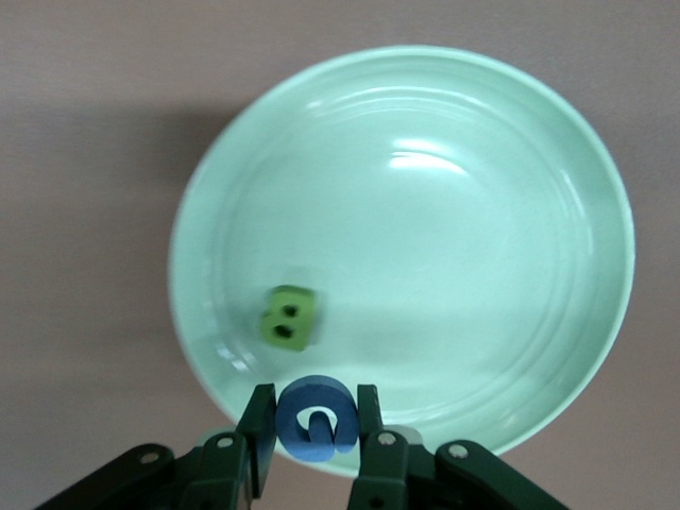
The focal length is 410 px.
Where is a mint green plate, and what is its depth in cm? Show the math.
Pixel: (419, 185)
Edges: (180, 210), (632, 276)
Apparent size = √((632 - 180)² + (276 - 210)²) = 457 px
True size ≈ 19.1 cm
Depth = focal length × true size / apparent size = 410 × 19.1 / 457 = 17.1 cm
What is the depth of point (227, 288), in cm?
19.3
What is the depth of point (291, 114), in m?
0.167
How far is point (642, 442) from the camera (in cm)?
23.5
